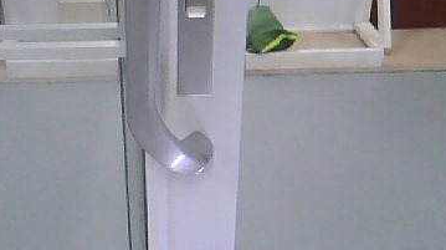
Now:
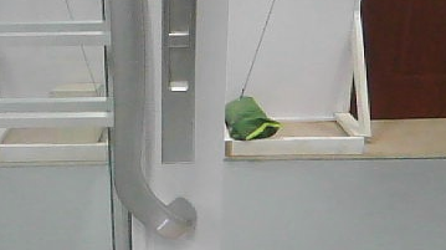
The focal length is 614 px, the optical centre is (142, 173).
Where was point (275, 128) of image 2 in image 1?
[291, 40]
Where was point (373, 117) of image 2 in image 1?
[394, 27]
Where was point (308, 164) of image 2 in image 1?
[324, 77]
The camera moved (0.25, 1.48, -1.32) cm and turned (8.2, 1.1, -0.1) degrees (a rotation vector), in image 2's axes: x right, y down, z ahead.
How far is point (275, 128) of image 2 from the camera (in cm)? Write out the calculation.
Same point in image 1: (291, 40)
Lens distortion: small
With the camera's turn undone = (291, 40) rotated by (-8.2, -1.1, 0.1) degrees = (276, 130)
Shift in y = 130 - 128 = 2 px, too small to triangulate
Depth: about 275.2 cm
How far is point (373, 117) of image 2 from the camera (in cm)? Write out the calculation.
Same point in image 1: (394, 27)
Lens distortion: small
With the camera's turn undone = (394, 27) rotated by (-8.2, -1.1, 0.1) degrees = (375, 119)
Shift in x = 375 - 373 = 2 px, too small to triangulate
Depth: about 319.8 cm
